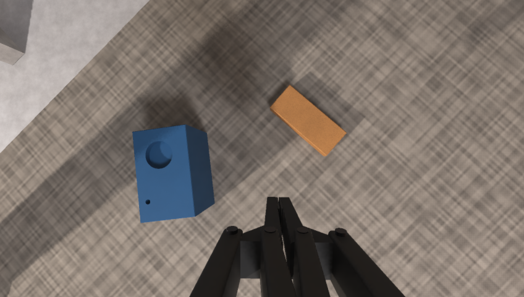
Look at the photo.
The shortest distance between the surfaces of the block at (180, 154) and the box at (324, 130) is 7.9 centimetres.
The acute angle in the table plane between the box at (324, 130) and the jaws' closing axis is 41 degrees.
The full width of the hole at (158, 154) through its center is 2.5 centimetres.
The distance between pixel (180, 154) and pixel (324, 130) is 14.9 centimetres.
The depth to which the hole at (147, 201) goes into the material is 0.5 centimetres.
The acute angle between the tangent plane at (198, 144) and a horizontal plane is 90 degrees.
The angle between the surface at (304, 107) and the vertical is 90 degrees.
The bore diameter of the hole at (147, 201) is 0.4 centimetres.
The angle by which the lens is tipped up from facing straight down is 5 degrees.
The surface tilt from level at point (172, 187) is 0 degrees.
